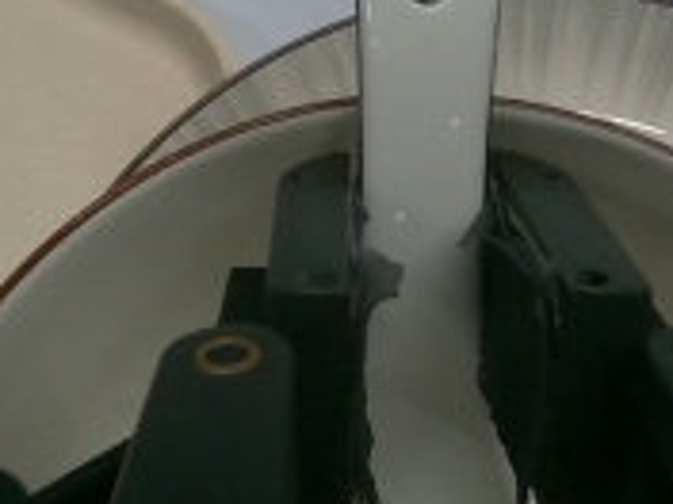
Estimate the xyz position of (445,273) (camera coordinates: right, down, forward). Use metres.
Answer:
(0.012, 0.002, 0.095)

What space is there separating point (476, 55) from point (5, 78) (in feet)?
0.45

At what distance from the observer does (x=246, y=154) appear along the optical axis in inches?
3.37

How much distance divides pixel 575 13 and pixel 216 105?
2.75 inches

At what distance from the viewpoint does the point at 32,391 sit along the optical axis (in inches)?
3.68

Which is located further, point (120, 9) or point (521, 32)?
point (120, 9)

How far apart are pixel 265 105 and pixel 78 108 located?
5.4cm

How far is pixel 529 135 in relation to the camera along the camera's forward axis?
8.5cm

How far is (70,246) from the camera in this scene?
9.7 cm

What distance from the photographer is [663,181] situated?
0.09 metres

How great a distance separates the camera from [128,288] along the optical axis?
0.350 feet

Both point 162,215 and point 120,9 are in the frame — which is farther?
point 120,9

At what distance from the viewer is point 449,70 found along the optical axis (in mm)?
86

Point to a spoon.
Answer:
(426,43)

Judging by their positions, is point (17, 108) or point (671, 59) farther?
point (17, 108)

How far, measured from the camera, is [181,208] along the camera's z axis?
0.301 ft

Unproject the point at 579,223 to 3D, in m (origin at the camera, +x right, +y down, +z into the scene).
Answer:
(0.025, -0.003, 0.086)

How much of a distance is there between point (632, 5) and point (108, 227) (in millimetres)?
106
